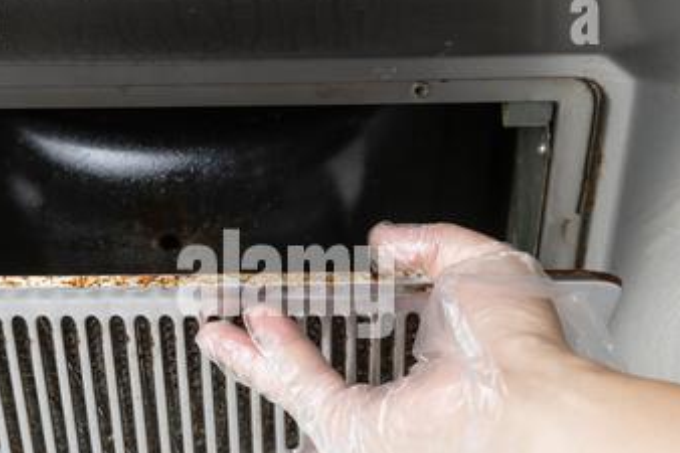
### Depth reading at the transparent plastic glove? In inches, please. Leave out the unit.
26.7

